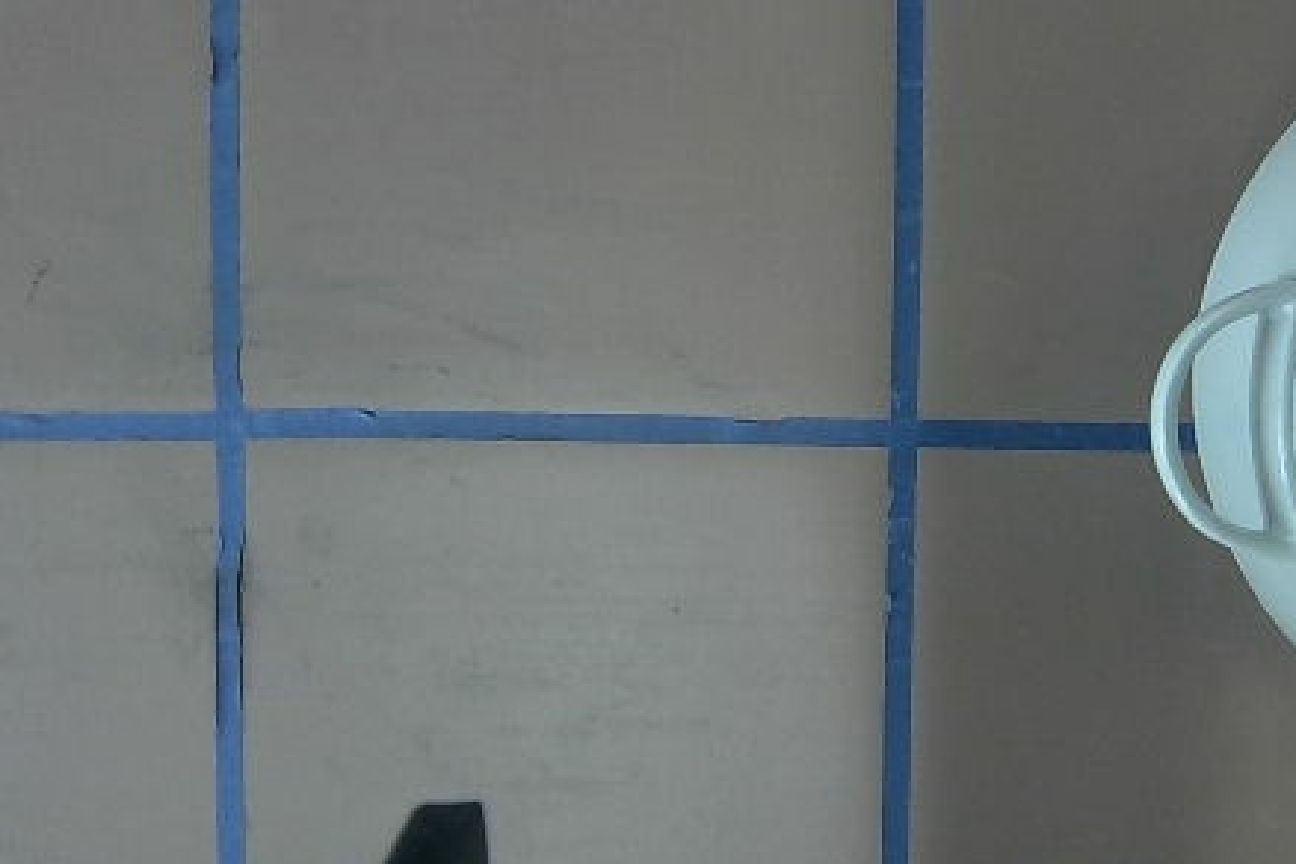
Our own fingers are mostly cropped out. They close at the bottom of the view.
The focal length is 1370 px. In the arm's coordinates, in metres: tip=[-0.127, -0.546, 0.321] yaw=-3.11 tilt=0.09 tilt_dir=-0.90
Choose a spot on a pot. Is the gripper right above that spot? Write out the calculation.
Pot: at (1267, 258)
Going straight down, the gripper lands at: (875, 470)
Error right in the picture ≈ 0.110 m
Error up in the picture ≈ 0.071 m
Picture right, in the arm's axes = (cos(yaw), sin(yaw)) = (cos(-3.11), sin(-3.11)) = (-1.000, -0.032)
Picture up, in the arm's axes = (-sin(yaw), cos(yaw)) = (0.032, -1.000)
Move = error right * picture right + error up * picture up = 0.110 * (-1.000, -0.032) + 0.071 * (0.032, -1.000) = (-0.108, -0.075) m
New position = tip + move = (-0.127, -0.546) + (-0.108, -0.075) = (-0.235, -0.621) m
Length of the move = sqrt((-0.108)^2 + (-0.075)^2) = 0.131 m
Lined up (within 0.02 m)? 0.131 >= 0.02, so no
